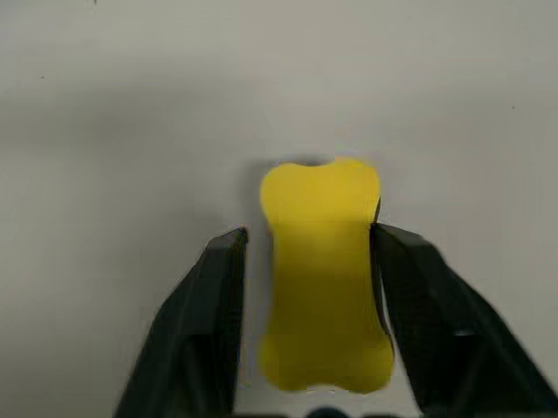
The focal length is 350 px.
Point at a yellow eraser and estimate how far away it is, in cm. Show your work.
Location: (323, 270)
Edge pixels: (326, 164), (326, 385)
Apparent size = 385 - 164 = 221 px
Real size ≈ 6.1 cm
Depth = focal length · real size / apparent size = 350 · 6.1 / 221 = 9.7 cm
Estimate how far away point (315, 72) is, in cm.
14.5
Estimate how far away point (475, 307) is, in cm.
6.8
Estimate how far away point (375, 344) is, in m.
0.09
